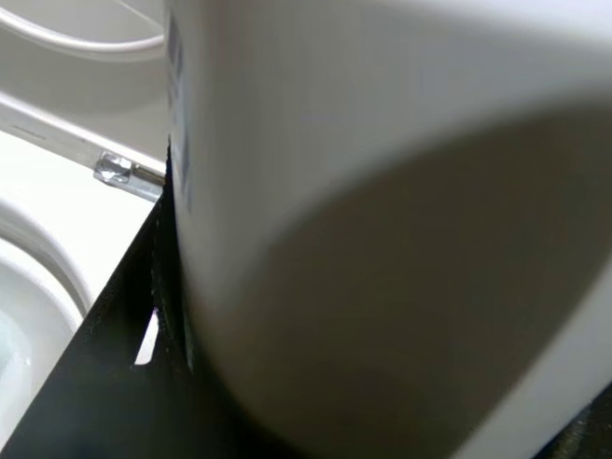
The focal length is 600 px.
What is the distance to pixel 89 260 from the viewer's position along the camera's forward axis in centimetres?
41.4

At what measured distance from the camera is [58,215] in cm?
41.9

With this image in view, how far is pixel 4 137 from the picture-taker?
1.396 feet

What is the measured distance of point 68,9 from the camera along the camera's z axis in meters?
0.344

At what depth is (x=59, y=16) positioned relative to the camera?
34.6 centimetres

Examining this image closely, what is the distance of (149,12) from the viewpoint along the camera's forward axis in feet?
1.125

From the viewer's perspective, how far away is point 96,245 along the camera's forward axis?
42.0 centimetres

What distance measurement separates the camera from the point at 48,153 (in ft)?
1.421
